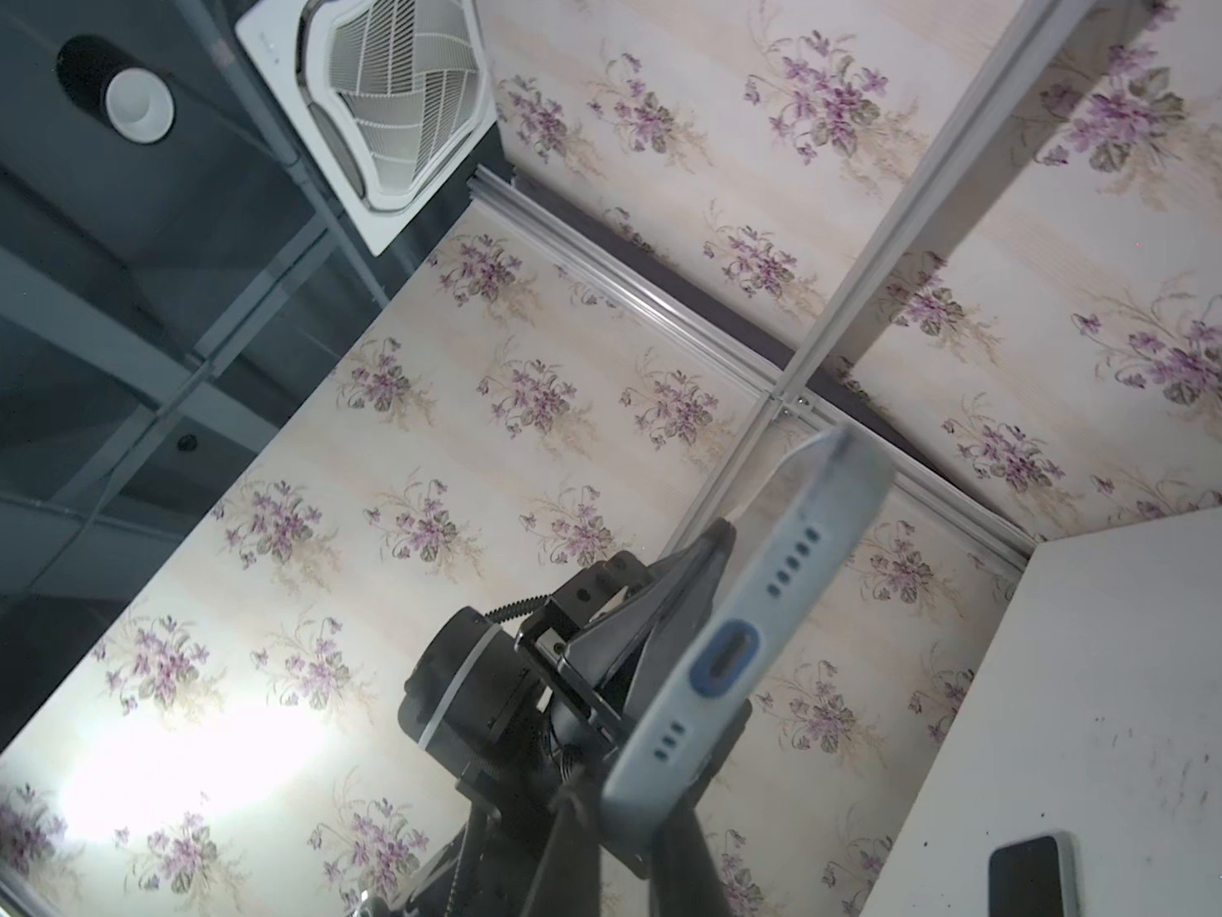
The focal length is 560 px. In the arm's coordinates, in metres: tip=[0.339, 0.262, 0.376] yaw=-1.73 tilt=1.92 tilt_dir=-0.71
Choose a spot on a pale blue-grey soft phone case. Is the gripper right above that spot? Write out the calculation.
Pale blue-grey soft phone case: pixel (719, 659)
Where the gripper would land: below the picture
Error right in the picture ≈ 0.029 m
Error up in the picture ≈ -0.019 m (measured parallel to the ground, though from here the point appears above the landing spot)
Picture right, in the arm's axes = (cos(yaw), sin(yaw)) = (cos(-1.73), sin(-1.73)) = (-0.159, -0.987)
Picture up, in the arm's axes = (-sin(yaw), cos(yaw)) = (0.987, -0.159)
Move = error right × picture right + error up × picture up = 0.029 × (-0.159, -0.987) + (-0.019) × (0.987, -0.159) = (-0.023, -0.026) m
Goal = tip + move = (0.339, 0.262) + (-0.023, -0.026) = (0.316, 0.236) m
Length of the move = √((-0.023)² + (-0.026)²) = 0.035 m
Lined up (within 0.02 m)? 0.035 ≥ 0.02, so no
